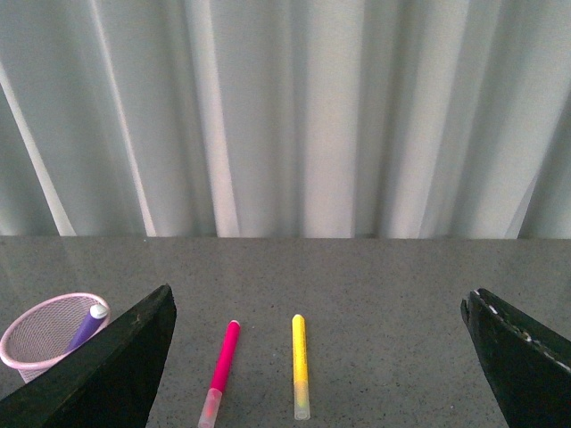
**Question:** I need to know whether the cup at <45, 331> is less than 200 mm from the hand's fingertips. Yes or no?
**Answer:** No

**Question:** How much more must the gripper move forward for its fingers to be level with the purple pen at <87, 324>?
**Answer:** 165 mm

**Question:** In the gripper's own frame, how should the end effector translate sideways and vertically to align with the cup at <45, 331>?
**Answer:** Left 257 mm, down 213 mm

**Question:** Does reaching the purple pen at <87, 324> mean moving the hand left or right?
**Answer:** Left

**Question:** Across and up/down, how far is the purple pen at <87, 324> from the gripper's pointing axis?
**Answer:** Left 198 mm, down 187 mm

